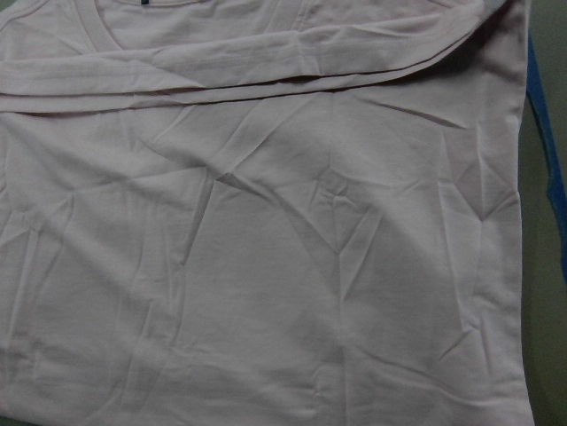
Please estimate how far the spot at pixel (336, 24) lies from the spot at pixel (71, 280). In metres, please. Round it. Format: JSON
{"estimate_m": 0.27}
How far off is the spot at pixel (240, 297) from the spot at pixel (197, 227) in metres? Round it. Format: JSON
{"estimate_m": 0.06}
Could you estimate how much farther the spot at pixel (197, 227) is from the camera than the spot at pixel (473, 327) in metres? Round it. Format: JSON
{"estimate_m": 0.05}
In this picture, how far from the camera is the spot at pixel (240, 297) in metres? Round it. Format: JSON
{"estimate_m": 0.28}
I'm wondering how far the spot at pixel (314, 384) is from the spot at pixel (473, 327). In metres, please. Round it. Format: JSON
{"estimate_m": 0.11}
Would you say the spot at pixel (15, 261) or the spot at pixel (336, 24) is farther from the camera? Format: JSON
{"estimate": "spot at pixel (15, 261)"}
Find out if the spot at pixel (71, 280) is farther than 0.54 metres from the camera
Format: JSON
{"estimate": false}
